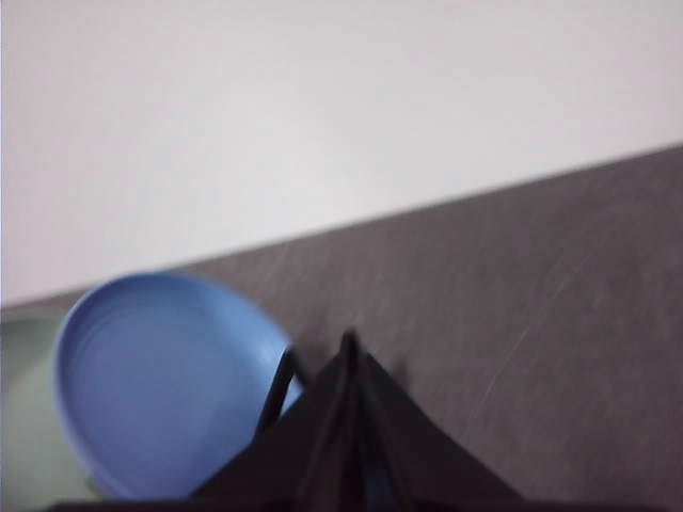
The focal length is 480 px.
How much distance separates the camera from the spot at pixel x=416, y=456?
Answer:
~7.5 cm
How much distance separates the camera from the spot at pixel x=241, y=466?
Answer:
~7.4 cm
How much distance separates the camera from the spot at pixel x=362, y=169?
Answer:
~74.6 cm
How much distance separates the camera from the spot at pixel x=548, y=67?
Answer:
~64.4 cm
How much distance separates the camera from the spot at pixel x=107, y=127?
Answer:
~76.1 cm
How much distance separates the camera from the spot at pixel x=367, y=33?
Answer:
~65.0 cm
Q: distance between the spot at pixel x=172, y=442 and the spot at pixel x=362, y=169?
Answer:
~51.5 cm
